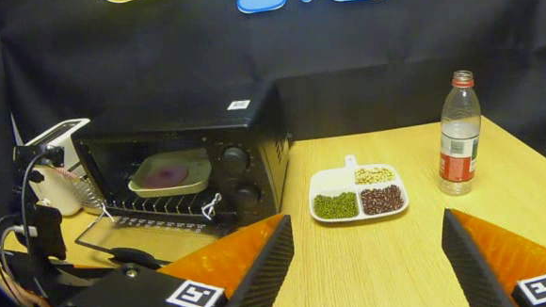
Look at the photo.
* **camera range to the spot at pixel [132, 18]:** 0.639 m.
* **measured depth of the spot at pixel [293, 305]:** 0.318 m.
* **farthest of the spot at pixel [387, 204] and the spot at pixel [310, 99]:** The spot at pixel [310, 99].
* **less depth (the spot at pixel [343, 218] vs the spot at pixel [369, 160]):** The spot at pixel [343, 218].
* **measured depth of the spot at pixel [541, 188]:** 0.352 m.
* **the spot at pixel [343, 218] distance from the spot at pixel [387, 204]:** 0.071 m.
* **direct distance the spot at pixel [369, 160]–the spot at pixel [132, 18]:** 0.682 m.
